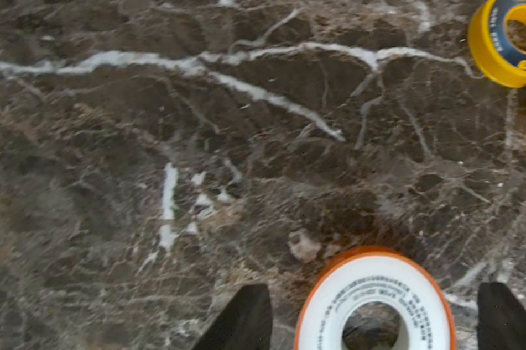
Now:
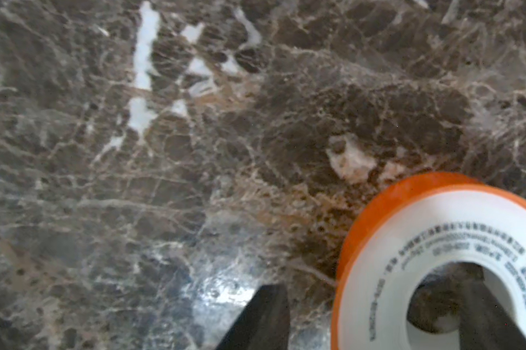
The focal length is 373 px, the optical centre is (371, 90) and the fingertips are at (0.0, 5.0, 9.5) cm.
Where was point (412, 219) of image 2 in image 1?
[339, 279]
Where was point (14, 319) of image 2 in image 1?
out of view
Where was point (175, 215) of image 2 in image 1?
[192, 301]
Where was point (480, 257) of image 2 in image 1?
[382, 297]
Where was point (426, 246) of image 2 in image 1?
[348, 295]
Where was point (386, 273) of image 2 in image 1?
[326, 316]
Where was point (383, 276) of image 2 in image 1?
[324, 318]
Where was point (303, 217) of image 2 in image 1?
[276, 290]
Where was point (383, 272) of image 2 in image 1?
[323, 315]
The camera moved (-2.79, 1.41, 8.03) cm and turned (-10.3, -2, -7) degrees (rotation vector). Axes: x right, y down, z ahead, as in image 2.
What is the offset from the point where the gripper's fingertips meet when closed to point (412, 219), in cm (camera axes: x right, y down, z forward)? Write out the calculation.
Match in image 1: (339, 279)
Lens distortion: small
With the camera's turn undone = (339, 279) rotated by (10.3, 2, 7) degrees = (337, 197)
Disparity in x = 337 - 412 = -75 px
Pixels from centre = 337 - 371 = -34 px
Depth = (focal length * move right - pixels from centre * move ahead) / disparity = (373 * (-2.79) - (-34) * 8.03) / (-75) = (-1040.67 - (-273.02)) / (-75) = -767.65 / (-75) = 10.2 cm
Right of the camera: about 1.1 cm
Down from the camera: about 3.3 cm
Offset = (right, down, depth) - fingertips = (1.1, 3.3, 10.2) - (0.0, 5.0, 9.5) = (1.1, -1.7, 0.7) cm
Between the fingers? maybe
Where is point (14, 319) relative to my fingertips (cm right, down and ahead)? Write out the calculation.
Match in image 1: out of view, so can't triangulate
Estimated depth: about 11.4 cm
Right of the camera: about -11.0 cm
Down from the camera: about 6.6 cm
Offset = (right, down, depth) - fingertips = (-11.0, 6.6, 11.4) - (0.0, 5.0, 9.5) = (-11.0, 1.6, 1.9) cm
Between the fingers? no
